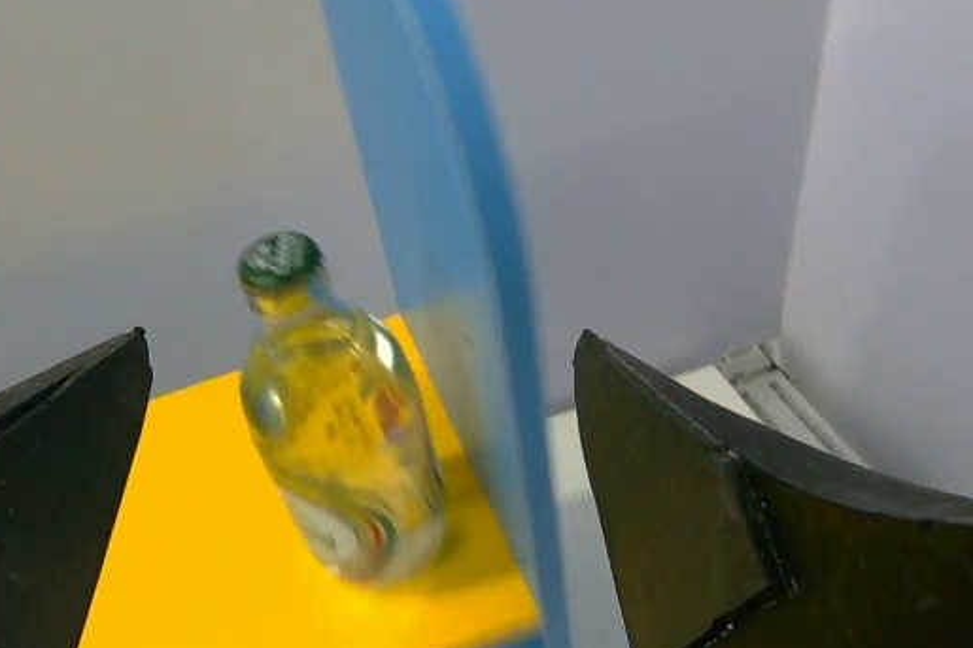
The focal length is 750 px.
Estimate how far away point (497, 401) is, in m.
0.235
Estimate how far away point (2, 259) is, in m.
0.501
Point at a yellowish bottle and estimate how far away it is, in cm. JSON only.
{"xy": [333, 407], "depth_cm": 25.5}
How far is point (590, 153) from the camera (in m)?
0.553
